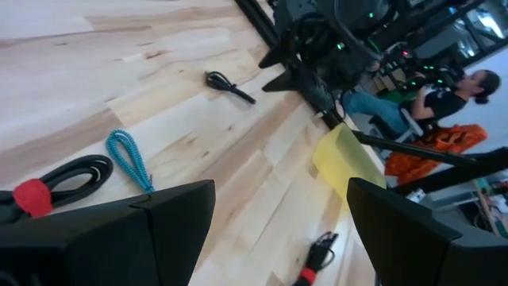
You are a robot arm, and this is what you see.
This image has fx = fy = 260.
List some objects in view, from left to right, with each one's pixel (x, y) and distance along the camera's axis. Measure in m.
1. black cable bundle: [100, 168], 0.241 m
2. teal braided cord: [138, 174], 0.282 m
3. black cable bundle: [216, 80], 0.445 m
4. black cable bundle: [315, 262], 0.394 m
5. yellow container: [338, 156], 0.524 m

